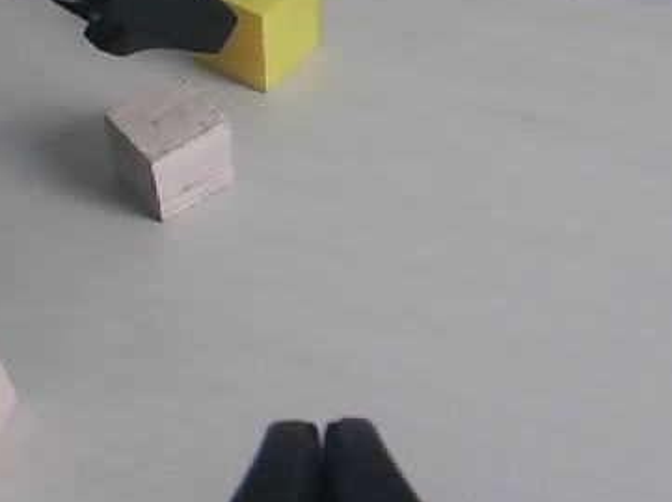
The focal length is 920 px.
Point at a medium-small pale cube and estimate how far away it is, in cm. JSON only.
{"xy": [170, 138], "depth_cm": 48.3}
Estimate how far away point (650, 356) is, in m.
0.453
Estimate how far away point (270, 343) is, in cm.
45.9
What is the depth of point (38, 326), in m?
0.468
